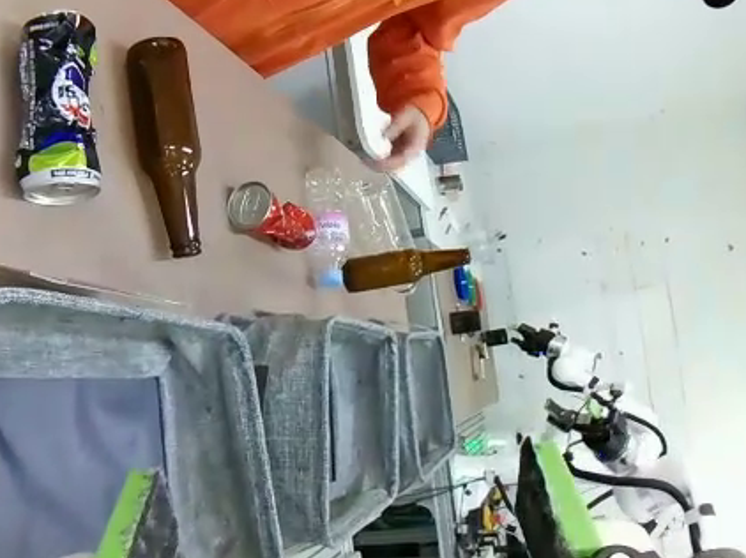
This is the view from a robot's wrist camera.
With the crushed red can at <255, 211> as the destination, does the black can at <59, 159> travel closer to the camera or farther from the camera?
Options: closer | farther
farther
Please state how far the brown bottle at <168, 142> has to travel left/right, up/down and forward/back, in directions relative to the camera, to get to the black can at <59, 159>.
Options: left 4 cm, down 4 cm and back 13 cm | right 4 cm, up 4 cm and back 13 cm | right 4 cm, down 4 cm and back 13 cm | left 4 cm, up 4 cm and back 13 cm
left 4 cm, down 4 cm and back 13 cm
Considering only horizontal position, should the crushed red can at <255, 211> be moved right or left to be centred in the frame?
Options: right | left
right
